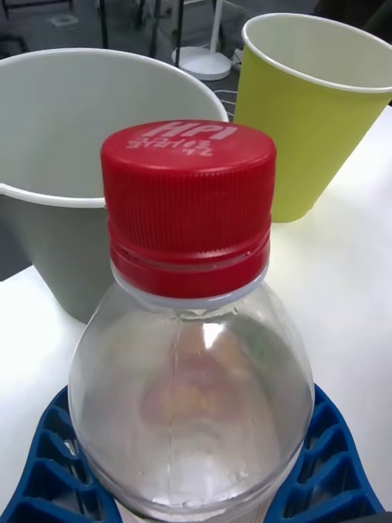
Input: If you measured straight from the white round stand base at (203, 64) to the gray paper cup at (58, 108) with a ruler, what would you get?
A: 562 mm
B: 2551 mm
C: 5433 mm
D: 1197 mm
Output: B: 2551 mm
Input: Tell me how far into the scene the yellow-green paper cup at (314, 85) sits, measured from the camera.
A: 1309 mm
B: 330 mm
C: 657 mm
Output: B: 330 mm
